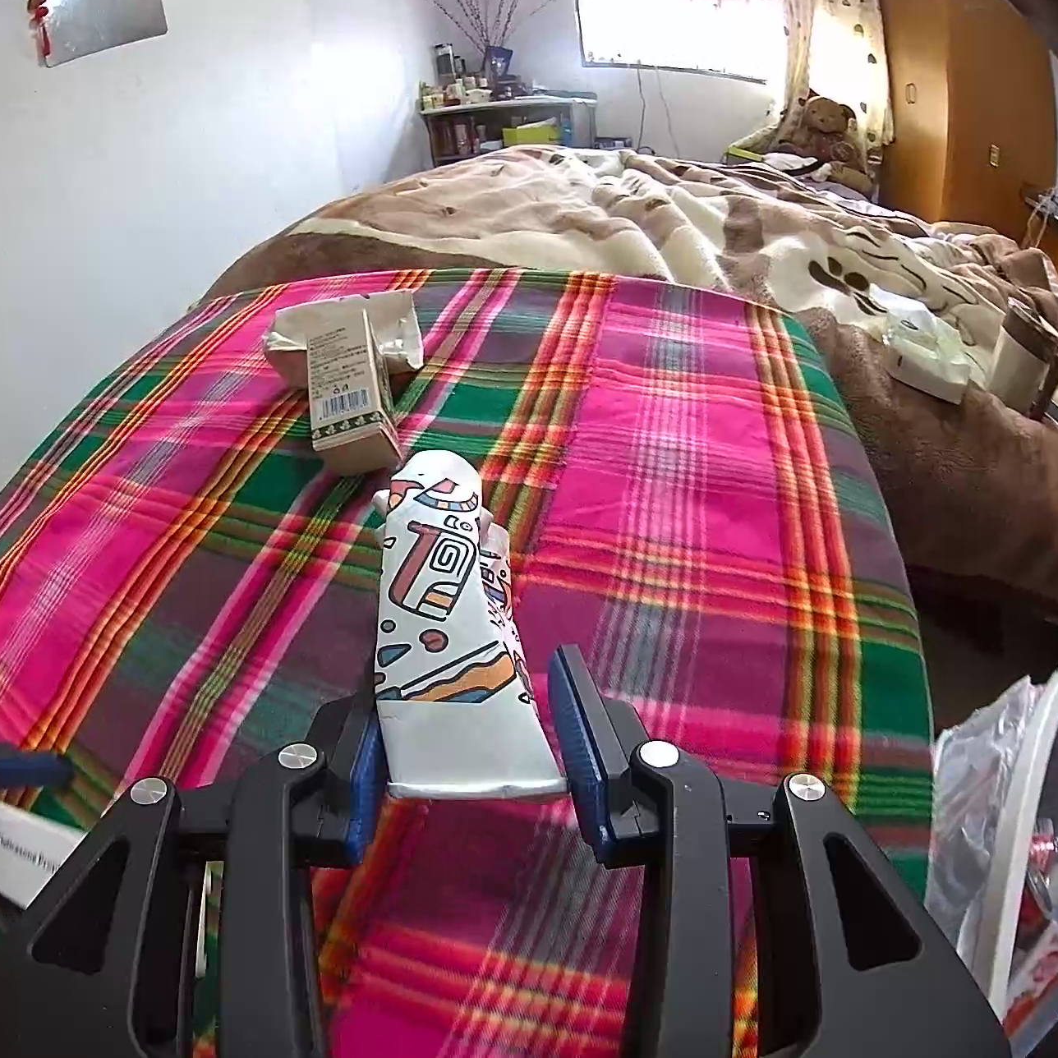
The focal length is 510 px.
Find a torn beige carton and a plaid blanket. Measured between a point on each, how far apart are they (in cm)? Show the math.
Torn beige carton: at (351, 411), depth ≈ 20.0 cm
Plaid blanket: at (159, 600), depth ≈ 19.0 cm
Gap in the image plane ≈ 11.7 cm
Depth gap = 20.0 - 19.0 = 1.0 cm
Total distance = √(gap in the image plane² + depth gap²) = √(11.7² + 1.0²) = 11.7 cm
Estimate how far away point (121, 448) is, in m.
0.282
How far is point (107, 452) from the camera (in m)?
0.285
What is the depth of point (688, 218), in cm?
59.5
